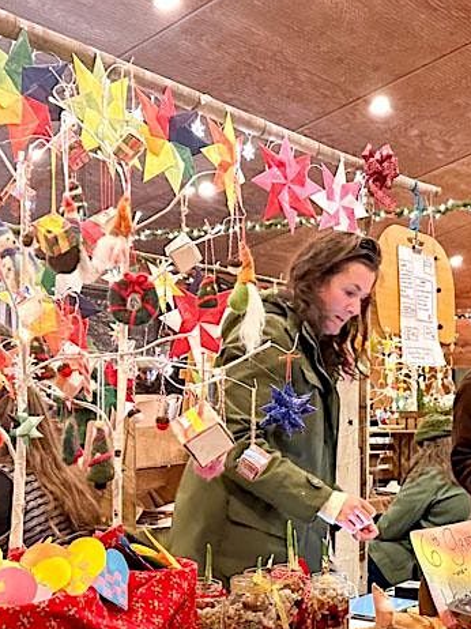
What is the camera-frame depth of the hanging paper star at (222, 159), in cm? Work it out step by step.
Edge pixels: (212, 120), (236, 215)
Physical size parallel to the image plane ≈ 18.4 cm
Size in the image = √((236 - 212)² + (215 - 120)²) = 98 px
Focal length ≈ 980 px
Depth = focal length × physical size / size in the image = 980 × 18.4 / 98 = 184.0 cm
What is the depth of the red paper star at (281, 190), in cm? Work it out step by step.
Edge pixels: (288, 141), (288, 226)
Physical size parallel to the image plane ≈ 18.7 cm
Size in the image = 226 - 141 = 85 px
Depth = focal length × physical size / size in the image = 980 × 18.7 / 85 = 215.6 cm
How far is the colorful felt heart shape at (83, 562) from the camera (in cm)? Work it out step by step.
Edge pixels: (85, 537), (85, 592)
Physical size parallel to the image plane ≈ 7.7 cm
Size in the image = 592 - 537 = 55 px
Depth = focal length × physical size / size in the image = 980 × 7.7 / 55 = 137.2 cm
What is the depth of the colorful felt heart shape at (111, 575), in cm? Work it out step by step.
Edge pixels: (112, 548), (110, 604)
Physical size parallel to the image plane ≈ 7.9 cm
Size in the image = √((112 - 110)² + (604 - 548)²) = 56 px
Depth = focal length × physical size / size in the image = 980 × 7.9 / 56 = 138.2 cm
